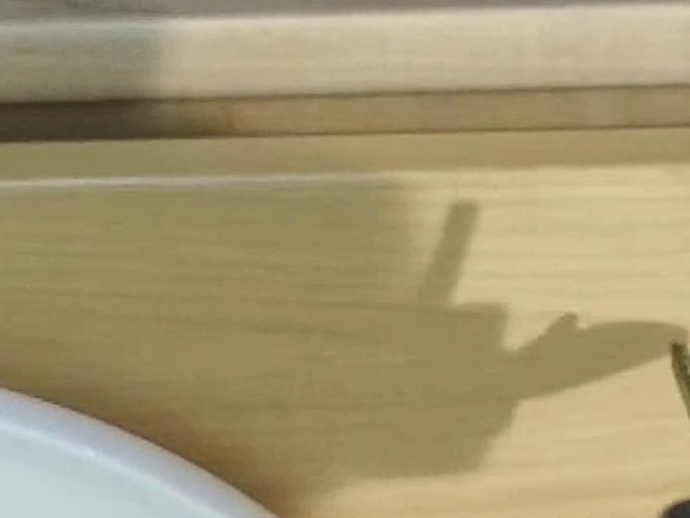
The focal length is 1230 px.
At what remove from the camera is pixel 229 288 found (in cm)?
26.9

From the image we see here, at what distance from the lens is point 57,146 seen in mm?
274

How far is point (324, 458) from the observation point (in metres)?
0.289

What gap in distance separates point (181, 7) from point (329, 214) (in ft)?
0.209

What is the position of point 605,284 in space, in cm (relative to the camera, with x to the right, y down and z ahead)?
(5.3, 0.5, 24.8)

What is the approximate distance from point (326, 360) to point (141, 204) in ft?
0.165

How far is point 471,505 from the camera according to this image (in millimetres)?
288

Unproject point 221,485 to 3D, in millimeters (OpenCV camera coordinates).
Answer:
(-28, 53, 294)

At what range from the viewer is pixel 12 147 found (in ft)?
0.909

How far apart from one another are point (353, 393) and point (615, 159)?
3.19 inches

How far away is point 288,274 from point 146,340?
0.038 m

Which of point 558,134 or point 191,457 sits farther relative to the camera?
point 191,457

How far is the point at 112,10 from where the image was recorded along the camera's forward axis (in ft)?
0.942

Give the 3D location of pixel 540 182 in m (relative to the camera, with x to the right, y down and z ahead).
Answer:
(0.038, -0.015, 0.240)

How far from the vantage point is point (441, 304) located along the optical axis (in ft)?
0.852

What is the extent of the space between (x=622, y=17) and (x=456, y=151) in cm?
4.7

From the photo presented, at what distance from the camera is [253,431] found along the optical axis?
0.288 metres

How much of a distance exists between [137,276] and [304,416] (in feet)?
0.156

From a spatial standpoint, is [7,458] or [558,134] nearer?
[558,134]

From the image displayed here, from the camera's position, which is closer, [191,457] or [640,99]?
[640,99]

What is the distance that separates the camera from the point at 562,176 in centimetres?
23.9
